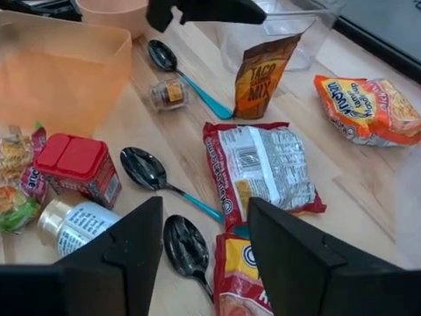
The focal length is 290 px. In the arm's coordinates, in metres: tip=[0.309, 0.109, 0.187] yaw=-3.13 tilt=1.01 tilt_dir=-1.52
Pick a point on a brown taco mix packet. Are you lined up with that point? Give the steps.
Brown taco mix packet: pixel (259, 77)
Spot straight below the gripper: (200, 308)
Offset right in the image ≈ 0.084 m
Offset up in the image ≈ 0.245 m
Image right, in the arm's axes = (cos(yaw), sin(yaw)) = (cos(-3.13), sin(-3.13)) = (-1.000, -0.012)
Image up, in the arm's axes = (-sin(yaw), cos(yaw)) = (0.012, -1.000)
Move = offset right × image right + offset up × image up = 0.084 × (-1.000, -0.012) + 0.245 × (0.012, -1.000) = (-0.081, -0.246) m
Goal = tip + move = (0.309, 0.109) + (-0.081, -0.246) = (0.228, -0.137) m
Length of the move = √((-0.081)² + (-0.246)²) = 0.259 m
Lined up (within 0.02 m)? 0.259 ≥ 0.02, so no
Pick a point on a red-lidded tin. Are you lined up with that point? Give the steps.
Red-lidded tin: pixel (78, 165)
Spot straight below the gripper: (200, 308)
Offset right in the image ≈ -0.113 m
Offset up in the image ≈ 0.108 m
Image right, in the arm's axes = (cos(yaw), sin(yaw)) = (cos(-3.13), sin(-3.13)) = (-1.000, -0.012)
Image up, in the arm's axes = (-sin(yaw), cos(yaw)) = (0.012, -1.000)
Move = offset right × image right + offset up × image up = -0.113 × (-1.000, -0.012) + 0.108 × (0.012, -1.000) = (0.114, -0.107) m
Goal = tip + move = (0.309, 0.109) + (0.114, -0.107) = (0.423, 0.002) m
Length of the move = √(0.114² + (-0.107)²) = 0.156 m
Lined up (within 0.02 m)? 0.156 ≥ 0.02, so no
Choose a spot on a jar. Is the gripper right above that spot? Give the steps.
Jar: pixel (78, 223)
Spot straight below the gripper: (200, 308)
Offset right in the image ≈ -0.110 m
Offset up in the image ≈ 0.060 m
Image right, in the arm's axes = (cos(yaw), sin(yaw)) = (cos(-3.13), sin(-3.13)) = (-1.000, -0.012)
Image up, in the arm's axes = (-sin(yaw), cos(yaw)) = (0.012, -1.000)
Move = offset right × image right + offset up × image up = -0.110 × (-1.000, -0.012) + 0.060 × (0.012, -1.000) = (0.111, -0.059) m
Goal = tip + move = (0.309, 0.109) + (0.111, -0.059) = (0.420, 0.050) m
Length of the move = √(0.111² + (-0.059)²) = 0.126 m
Lined up (within 0.02 m)? 0.126 ≥ 0.02, so no
